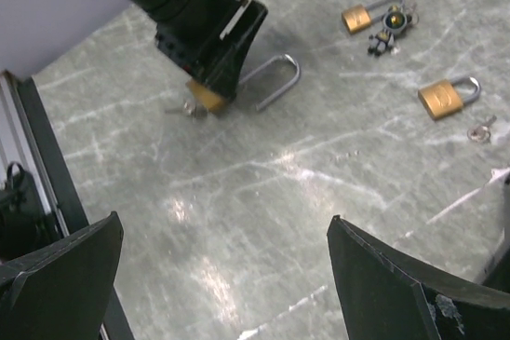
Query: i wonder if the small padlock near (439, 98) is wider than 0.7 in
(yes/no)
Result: yes
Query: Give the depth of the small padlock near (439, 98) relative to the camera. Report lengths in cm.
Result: 38.6
